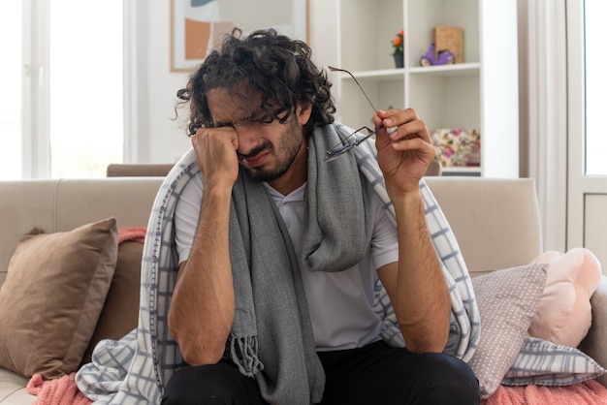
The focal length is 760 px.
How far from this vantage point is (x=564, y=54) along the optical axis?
12.7 ft

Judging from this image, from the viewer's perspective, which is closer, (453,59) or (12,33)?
(453,59)

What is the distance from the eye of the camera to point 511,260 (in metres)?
2.21

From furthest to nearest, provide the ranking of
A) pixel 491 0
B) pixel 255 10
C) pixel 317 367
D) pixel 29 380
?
pixel 255 10 > pixel 491 0 > pixel 29 380 > pixel 317 367

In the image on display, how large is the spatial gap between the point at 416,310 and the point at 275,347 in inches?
12.5

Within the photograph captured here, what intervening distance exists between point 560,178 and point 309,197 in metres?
2.55

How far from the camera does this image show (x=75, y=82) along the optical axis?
4.88m

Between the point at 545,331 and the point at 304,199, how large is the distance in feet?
2.30

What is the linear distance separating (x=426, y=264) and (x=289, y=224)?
0.36m

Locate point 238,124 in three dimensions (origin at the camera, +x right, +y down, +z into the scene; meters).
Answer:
(-0.15, -0.17, 1.70)

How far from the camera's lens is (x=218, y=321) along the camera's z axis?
1591 millimetres

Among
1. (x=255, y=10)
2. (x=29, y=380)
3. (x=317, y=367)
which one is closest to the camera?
(x=317, y=367)

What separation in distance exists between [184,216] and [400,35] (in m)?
2.49

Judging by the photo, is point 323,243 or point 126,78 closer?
point 323,243

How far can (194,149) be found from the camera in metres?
1.75

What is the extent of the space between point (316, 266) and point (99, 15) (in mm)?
3737

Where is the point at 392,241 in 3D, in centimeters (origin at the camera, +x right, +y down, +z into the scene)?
(20, 9, 175)

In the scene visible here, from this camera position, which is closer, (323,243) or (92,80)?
(323,243)

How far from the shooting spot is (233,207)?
1.78 metres

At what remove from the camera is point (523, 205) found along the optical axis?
7.32 feet

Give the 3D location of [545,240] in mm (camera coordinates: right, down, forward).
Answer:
(1258, 199, 3953)

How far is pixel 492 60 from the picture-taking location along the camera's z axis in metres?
3.66

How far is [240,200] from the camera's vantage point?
1.78m
